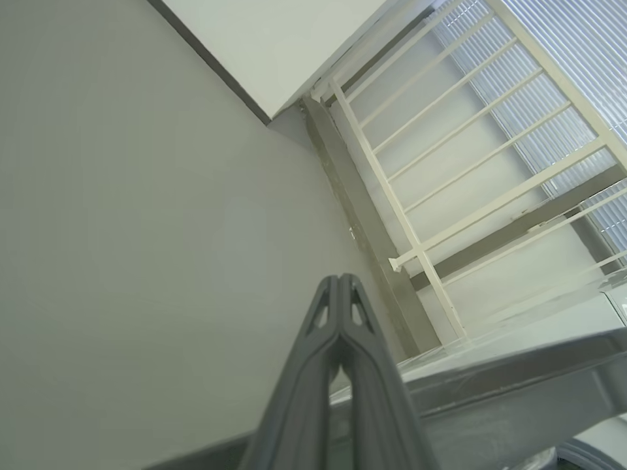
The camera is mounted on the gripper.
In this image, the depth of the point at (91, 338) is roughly fifty-seven centimetres.
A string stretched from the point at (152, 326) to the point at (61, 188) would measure thirty-three centimetres.
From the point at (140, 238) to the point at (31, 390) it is thirty-two centimetres.
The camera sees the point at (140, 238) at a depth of seventy-two centimetres.
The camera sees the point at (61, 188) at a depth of sixty-six centimetres.
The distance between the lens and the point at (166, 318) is sixty-seven centimetres.
